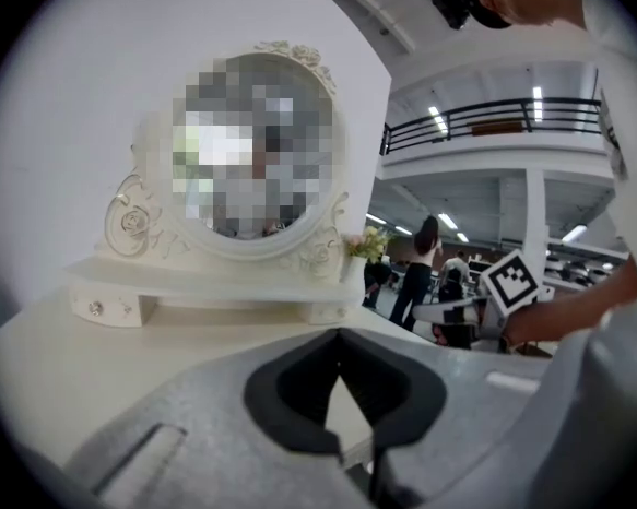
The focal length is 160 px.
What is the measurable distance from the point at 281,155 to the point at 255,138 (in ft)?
0.300

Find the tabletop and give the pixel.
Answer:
[107,375]

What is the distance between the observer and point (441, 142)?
1.737 metres

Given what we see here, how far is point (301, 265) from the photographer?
51.3cm

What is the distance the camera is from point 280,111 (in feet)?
1.331

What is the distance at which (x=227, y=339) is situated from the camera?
30.2cm

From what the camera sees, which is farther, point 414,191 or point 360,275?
point 414,191

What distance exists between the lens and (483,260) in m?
3.916

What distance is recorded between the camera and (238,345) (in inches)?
11.61

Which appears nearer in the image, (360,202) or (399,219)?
(360,202)

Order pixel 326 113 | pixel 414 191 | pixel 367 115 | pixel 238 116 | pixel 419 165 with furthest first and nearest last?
1. pixel 414 191
2. pixel 419 165
3. pixel 367 115
4. pixel 326 113
5. pixel 238 116

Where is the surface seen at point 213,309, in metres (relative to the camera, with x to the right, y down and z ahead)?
(-0.276, 0.146, 0.390)

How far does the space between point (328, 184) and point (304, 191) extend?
8.3 cm

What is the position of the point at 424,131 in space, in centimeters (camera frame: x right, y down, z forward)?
(188.7, -223.3, 219.7)

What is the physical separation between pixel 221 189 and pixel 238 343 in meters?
0.365

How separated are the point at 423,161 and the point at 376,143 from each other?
85.11 inches

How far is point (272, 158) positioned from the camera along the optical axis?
435mm

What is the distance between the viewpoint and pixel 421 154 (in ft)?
6.648
